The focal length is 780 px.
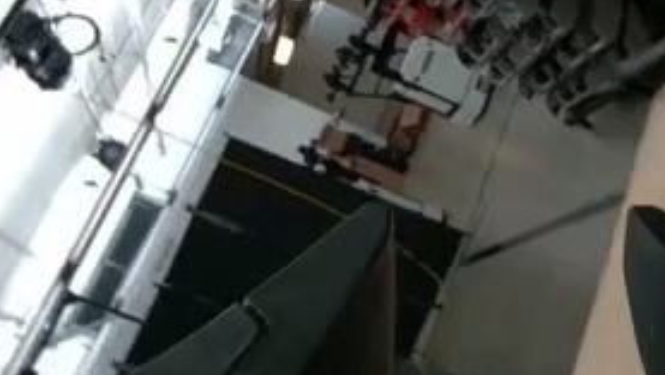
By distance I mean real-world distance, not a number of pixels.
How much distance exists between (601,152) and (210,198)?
2332mm

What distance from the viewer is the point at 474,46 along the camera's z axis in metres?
3.395

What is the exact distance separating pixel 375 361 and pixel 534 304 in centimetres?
344.6

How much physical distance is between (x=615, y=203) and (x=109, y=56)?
3.142 metres

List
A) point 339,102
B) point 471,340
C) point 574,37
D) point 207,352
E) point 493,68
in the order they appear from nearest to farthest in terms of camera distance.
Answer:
point 207,352 → point 574,37 → point 493,68 → point 471,340 → point 339,102

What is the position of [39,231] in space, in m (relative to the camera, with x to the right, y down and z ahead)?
(-1.659, 0.239, 4.800)

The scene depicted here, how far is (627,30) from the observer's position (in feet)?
9.359

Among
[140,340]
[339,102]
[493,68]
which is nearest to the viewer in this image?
[493,68]

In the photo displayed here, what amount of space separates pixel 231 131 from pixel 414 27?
66.64 inches

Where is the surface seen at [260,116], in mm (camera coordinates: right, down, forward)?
(-426, -445, 4885)

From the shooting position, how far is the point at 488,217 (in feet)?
15.396

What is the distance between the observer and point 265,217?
4.667 m

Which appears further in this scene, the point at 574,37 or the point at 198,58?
the point at 198,58

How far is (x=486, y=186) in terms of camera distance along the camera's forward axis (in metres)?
4.994

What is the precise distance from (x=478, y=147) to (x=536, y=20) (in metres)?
2.128

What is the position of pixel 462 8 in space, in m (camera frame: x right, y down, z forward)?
(0.532, -0.732, 3.094)

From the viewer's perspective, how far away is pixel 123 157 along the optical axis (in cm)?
481.4

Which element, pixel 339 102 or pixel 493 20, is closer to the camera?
pixel 493 20

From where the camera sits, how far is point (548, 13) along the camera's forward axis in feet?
9.526

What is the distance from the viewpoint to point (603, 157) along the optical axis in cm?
325.8

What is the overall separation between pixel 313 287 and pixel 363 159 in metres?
4.916

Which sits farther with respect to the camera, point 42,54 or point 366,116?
point 366,116

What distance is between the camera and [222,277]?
15.051 ft
